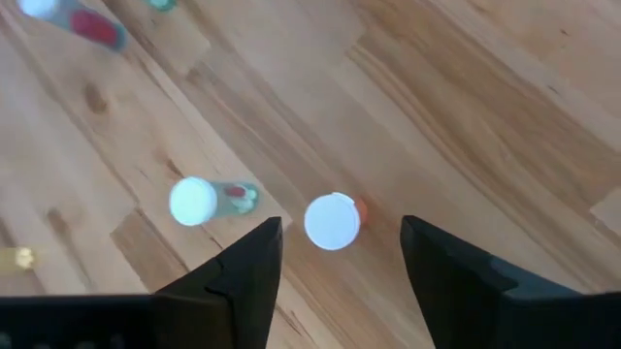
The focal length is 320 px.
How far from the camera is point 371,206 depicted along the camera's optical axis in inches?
8.11

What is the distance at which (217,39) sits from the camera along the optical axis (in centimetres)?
24.0

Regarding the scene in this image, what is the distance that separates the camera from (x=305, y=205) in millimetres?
218

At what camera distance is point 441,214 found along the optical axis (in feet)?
0.637

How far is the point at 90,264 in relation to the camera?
267 millimetres

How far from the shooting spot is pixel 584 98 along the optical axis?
0.577 feet

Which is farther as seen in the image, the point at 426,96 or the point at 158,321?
the point at 426,96

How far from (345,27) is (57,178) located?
0.282 m

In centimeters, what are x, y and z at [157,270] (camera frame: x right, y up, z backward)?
(-12.7, -7.7, -24.9)

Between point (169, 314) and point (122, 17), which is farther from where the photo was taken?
point (122, 17)

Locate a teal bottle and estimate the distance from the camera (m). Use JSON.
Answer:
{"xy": [199, 201], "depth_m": 0.171}

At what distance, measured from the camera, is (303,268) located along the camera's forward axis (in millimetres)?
217

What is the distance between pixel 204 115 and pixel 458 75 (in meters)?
0.182

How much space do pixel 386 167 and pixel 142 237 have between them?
20.1 cm

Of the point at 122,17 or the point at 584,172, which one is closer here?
the point at 584,172

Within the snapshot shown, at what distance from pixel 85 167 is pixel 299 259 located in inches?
8.19

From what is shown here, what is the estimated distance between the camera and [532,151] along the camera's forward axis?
0.182 m

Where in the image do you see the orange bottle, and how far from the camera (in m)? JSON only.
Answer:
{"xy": [335, 221], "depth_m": 0.147}

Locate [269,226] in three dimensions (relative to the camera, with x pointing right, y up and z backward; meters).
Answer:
(-0.015, -0.016, -0.096)
